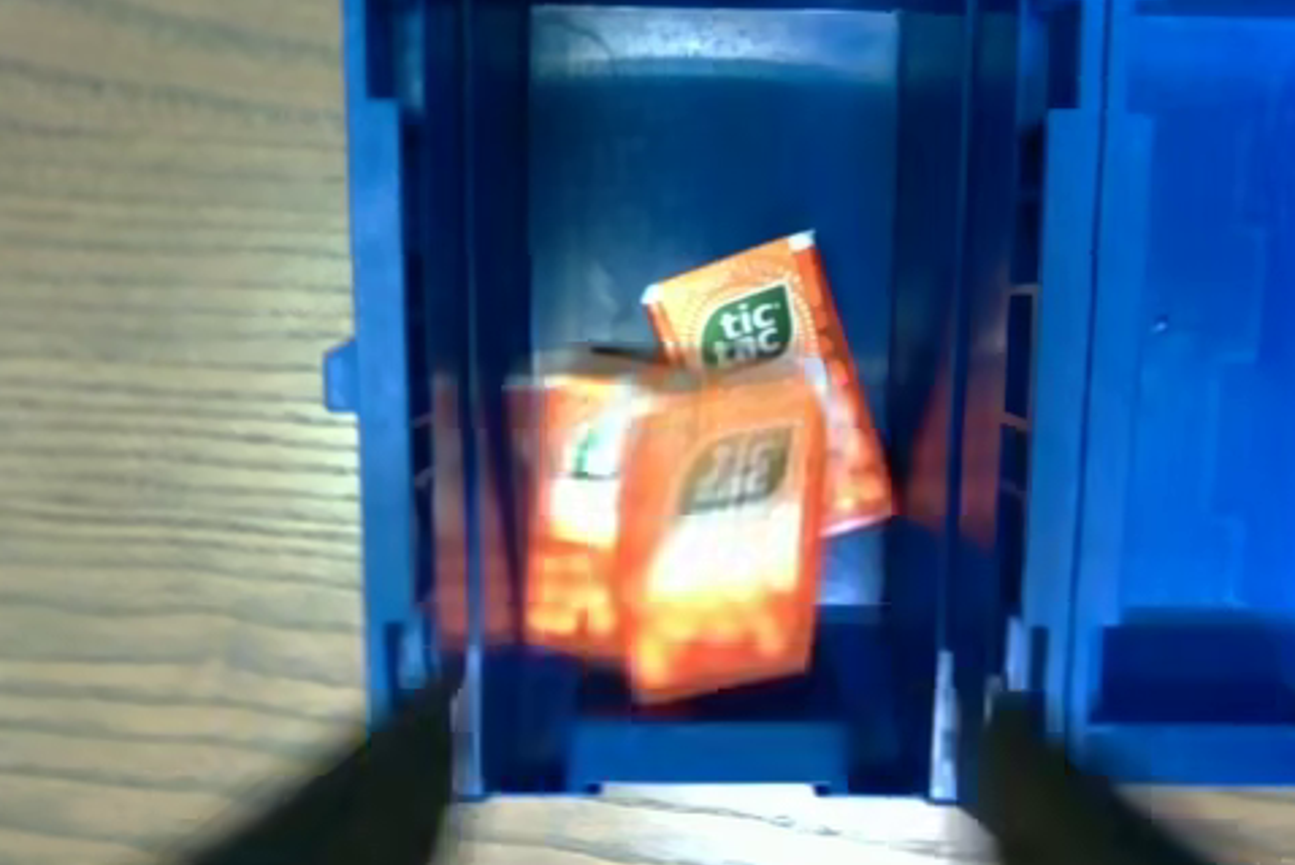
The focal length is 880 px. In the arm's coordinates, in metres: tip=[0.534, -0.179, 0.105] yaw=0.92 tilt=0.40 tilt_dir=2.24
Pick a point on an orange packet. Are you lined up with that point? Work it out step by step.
Orange packet: at (727, 465)
Going straight down, the gripper lands at: (687, 576)
Offset right in the image ≈ 0.006 m
Offset up in the image ≈ 0.020 m
Image right, in the arm's axes = (cos(yaw), sin(yaw)) = (cos(0.92), sin(0.92)) = (0.606, 0.796)
Image up, in the arm's axes = (-sin(yaw), cos(yaw)) = (-0.796, 0.606)
Move = offset right × image right + offset up × image up = 0.006 × (0.606, 0.796) + 0.020 × (-0.796, 0.606) = (-0.012, 0.017) m
New position = tip + move = (0.534, -0.179) + (-0.012, 0.017) = (0.522, -0.162) m
Length of the move = √((-0.012)² + 0.017²) = 0.021 m
Lined up (within 0.02 m)? 0.021 ≥ 0.02, so no
